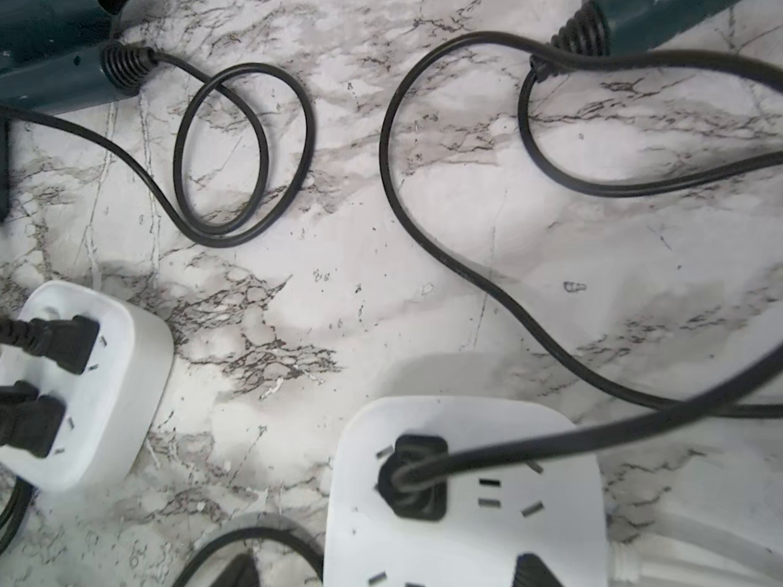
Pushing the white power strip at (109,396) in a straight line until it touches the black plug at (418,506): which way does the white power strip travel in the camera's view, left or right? Right
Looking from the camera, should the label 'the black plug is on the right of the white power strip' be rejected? No
